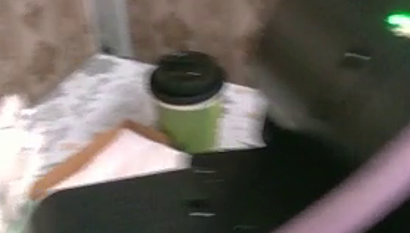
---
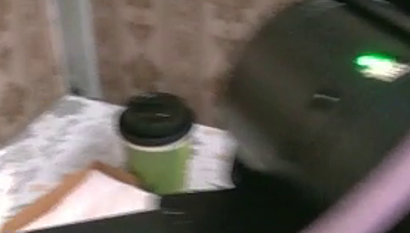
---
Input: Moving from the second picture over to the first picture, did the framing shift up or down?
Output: down
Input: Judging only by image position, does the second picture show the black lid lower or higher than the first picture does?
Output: lower
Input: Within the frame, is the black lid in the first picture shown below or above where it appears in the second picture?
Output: above
